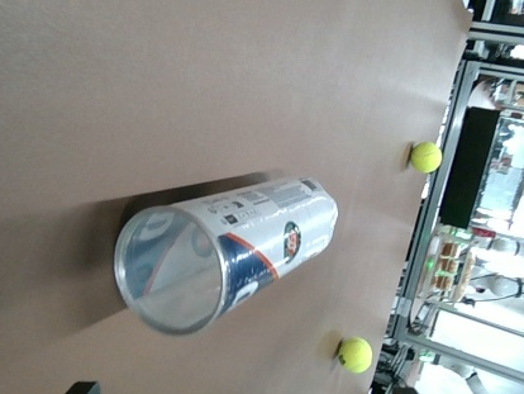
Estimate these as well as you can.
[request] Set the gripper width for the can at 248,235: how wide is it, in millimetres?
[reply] Approximately 69 millimetres.
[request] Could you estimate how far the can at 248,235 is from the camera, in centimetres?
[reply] That's 29.5 centimetres.
